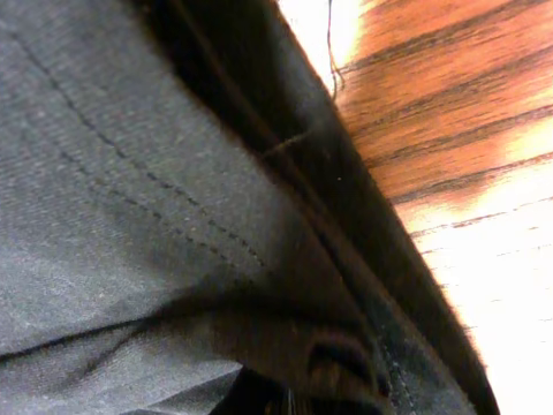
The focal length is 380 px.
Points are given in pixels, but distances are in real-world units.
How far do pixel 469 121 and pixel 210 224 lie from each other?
0.159ft

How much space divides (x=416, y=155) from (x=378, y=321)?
3.9cm

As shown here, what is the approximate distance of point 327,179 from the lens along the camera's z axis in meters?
0.070

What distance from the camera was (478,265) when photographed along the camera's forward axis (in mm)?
75

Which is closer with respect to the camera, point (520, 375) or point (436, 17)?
point (436, 17)

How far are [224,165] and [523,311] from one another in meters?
0.071

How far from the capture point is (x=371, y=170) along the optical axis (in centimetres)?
6.8

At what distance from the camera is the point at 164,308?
8.7cm

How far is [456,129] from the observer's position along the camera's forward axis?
0.061 meters

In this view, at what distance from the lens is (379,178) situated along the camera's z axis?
68 mm

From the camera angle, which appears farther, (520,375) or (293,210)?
(520,375)

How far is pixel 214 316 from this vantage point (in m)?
0.084

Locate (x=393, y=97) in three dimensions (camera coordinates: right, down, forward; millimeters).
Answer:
(19, -18, 60)

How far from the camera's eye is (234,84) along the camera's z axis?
62 millimetres

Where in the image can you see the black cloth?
(99,196)

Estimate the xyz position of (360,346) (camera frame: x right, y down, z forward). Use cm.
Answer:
(1.9, 3.1, 8.2)

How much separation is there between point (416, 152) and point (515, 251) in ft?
0.098
